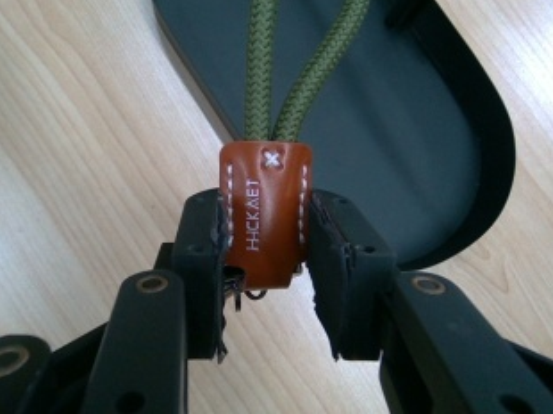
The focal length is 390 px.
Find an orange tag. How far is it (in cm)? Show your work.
Location: (266, 168)
Endpoints: (265, 141), (265, 288)
Size in pixels = 288 - 141 = 147 px
True size ≈ 3.8 cm
Distance = focal length · true size / size in pixels = 390 · 3.8 / 147 = 10.1 cm
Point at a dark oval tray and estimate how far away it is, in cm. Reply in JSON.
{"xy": [407, 129], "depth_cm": 26.6}
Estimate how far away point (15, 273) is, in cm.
24.7
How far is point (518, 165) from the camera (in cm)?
26.8
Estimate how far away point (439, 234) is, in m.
0.26
